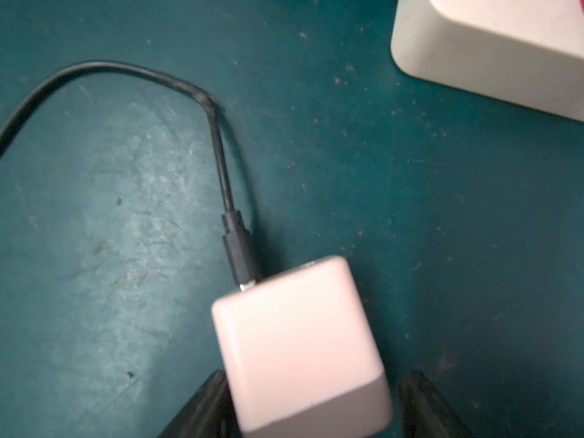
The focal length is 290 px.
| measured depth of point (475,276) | 109 millimeters |
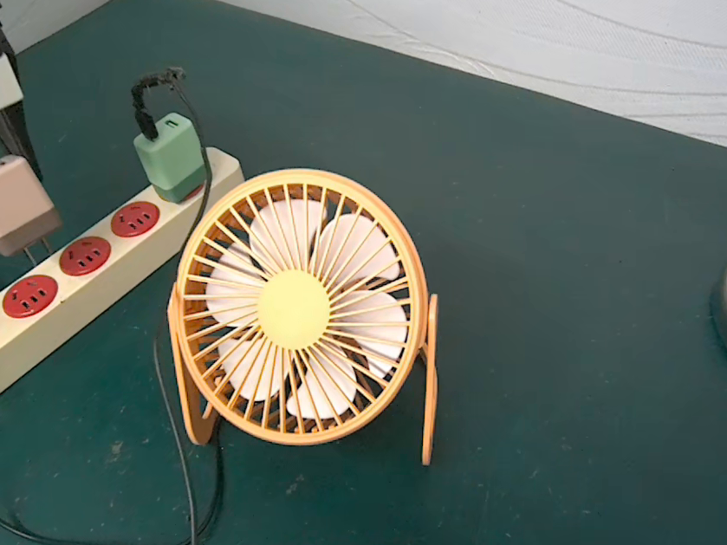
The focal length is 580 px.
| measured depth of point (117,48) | 741 millimeters |
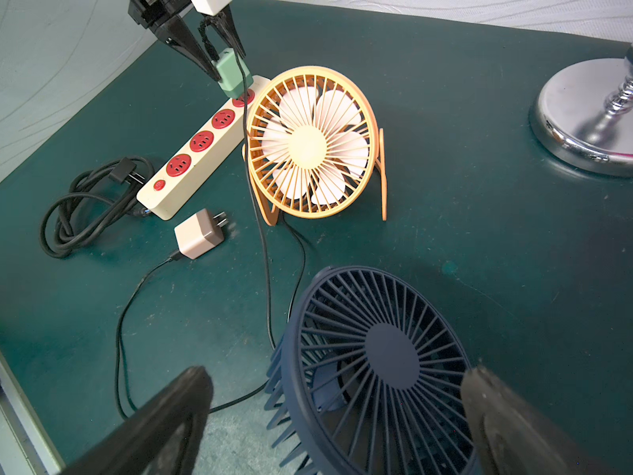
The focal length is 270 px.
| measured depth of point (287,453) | 233 millimeters |
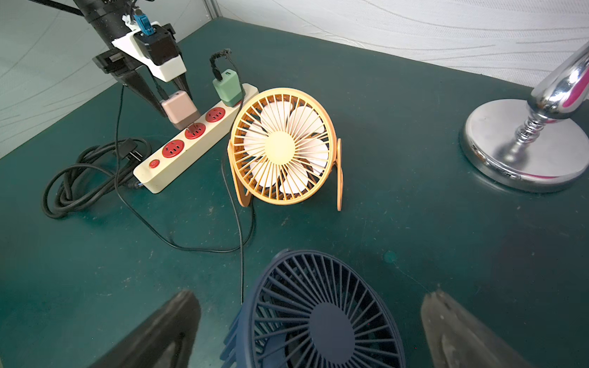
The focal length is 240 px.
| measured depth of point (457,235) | 289 millimeters |
